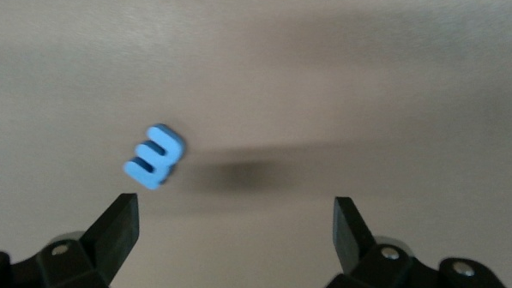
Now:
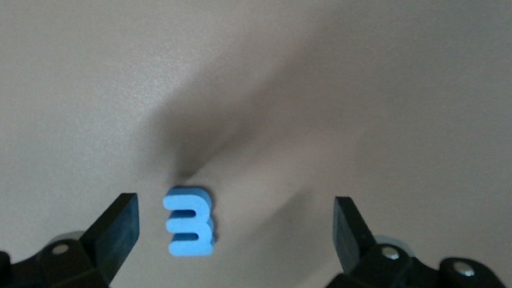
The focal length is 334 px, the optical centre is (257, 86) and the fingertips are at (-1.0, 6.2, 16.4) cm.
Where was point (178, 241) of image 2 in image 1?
[136, 164]
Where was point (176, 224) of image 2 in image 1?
[144, 151]
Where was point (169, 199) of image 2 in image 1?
[153, 130]
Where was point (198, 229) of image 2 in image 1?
[159, 166]
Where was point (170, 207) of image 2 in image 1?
[150, 136]
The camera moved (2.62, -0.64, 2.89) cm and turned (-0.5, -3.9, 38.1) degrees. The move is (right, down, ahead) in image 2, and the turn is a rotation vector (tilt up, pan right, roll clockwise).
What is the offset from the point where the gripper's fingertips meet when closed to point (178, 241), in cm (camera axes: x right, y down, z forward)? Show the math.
In image 1: (136, 164)
Lens distortion: small
Corrected for the turn = (136, 164) rotated by (0.5, 3.9, -38.1) degrees = (231, 210)
Disparity in x = 231 - 178 = 53 px
Pixels from centre = 231 - 257 = -26 px
Depth = (focal length · move right - pixels from centre · move ahead) / disparity = (334 · 2.62 - (-26) · 2.89) / 53 = (875.08 - (-75.14)) / 53 = 950.22 / 53 = 17.9 cm
Right of the camera = (x - centre x) · depth / focal length = (178 - 257) · 17.9 / 334 = -4.2 cm
Down from the camera = (y - centre y) · depth / focal length = (241 - 86) · 17.9 / 334 = 8.3 cm
Offset = (right, down, depth) - fingertips = (-4.2, 8.3, 17.9) - (-1.0, 6.2, 16.4) = (-3.2, 2.1, 1.5) cm
Is that point where the fingertips would close? no
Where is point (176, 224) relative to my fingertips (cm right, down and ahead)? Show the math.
In image 1: (144, 151)
Lens distortion: small
Corrected for the turn = (144, 151) rotated by (0.5, 3.9, -38.1) degrees = (229, 195)
Disparity in x = 229 - 176 = 53 px
Pixels from centre = 229 - 257 = -28 px
Depth = (focal length · move right - pixels from centre · move ahead) / disparity = (334 · 2.62 - (-28) · 2.89) / 53 = (875.08 - (-80.92)) / 53 = 956 / 53 = 18.0 cm
Right of the camera = (x - centre x) · depth / focal length = (176 - 257) · 18.0 / 334 = -4.4 cm
Down from the camera = (y - centre y) · depth / focal length = (224 - 86) · 18.0 / 334 = 7.4 cm
Offset = (right, down, depth) - fingertips = (-4.4, 7.4, 18.0) - (-1.0, 6.2, 16.4) = (-3.4, 1.2, 1.6) cm
Is that point where the fingertips would close? maybe
